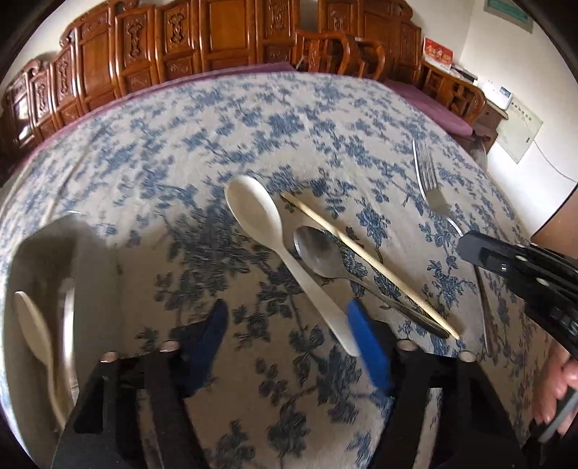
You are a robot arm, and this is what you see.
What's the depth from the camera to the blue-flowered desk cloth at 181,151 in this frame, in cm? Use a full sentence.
Along the camera's viewing axis, the blue-flowered desk cloth at 181,151 is 21.8 centimeters out.

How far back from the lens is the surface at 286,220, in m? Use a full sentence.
From the lens, the surface at 286,220 is about 0.174 meters away.

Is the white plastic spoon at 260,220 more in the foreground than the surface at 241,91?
Yes.

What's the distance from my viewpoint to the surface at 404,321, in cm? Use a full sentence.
From where the picture was taken, the surface at 404,321 is about 13.6 centimeters away.

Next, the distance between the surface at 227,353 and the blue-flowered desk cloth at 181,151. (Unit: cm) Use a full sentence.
The actual distance between the surface at 227,353 and the blue-flowered desk cloth at 181,151 is close to 21.8 centimeters.

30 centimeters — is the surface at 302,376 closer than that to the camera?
Yes.

